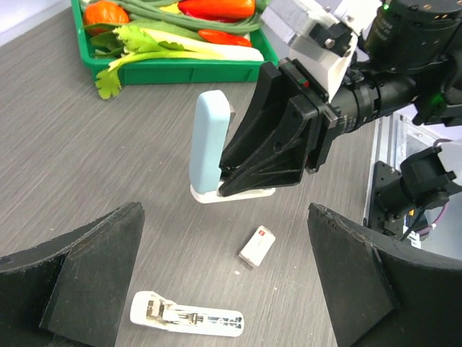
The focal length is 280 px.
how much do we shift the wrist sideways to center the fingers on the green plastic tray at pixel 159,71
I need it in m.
0.121 metres left
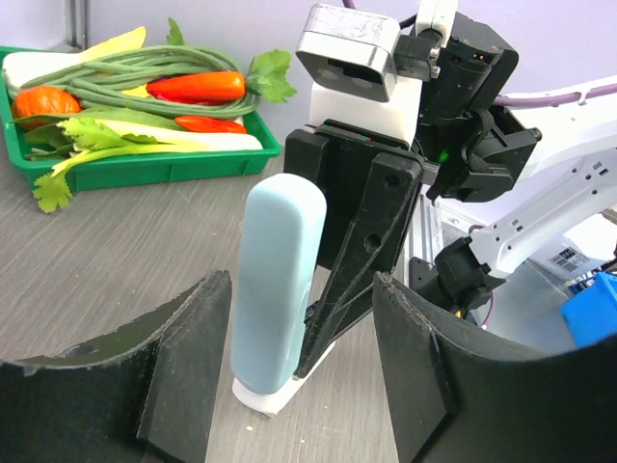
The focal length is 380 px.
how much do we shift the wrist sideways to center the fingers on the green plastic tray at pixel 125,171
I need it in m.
0.242 metres left
